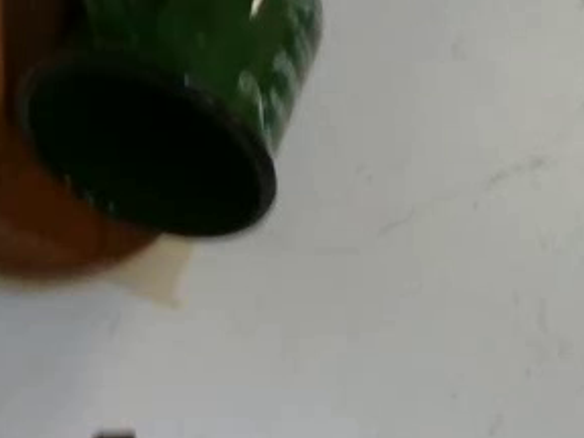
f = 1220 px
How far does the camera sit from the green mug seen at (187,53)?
37.5 centimetres
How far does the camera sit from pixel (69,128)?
41.9 centimetres
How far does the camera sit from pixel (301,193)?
51.5 centimetres
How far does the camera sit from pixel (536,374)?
50.2 centimetres
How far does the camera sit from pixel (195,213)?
42.9 centimetres
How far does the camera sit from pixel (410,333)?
49.9 centimetres
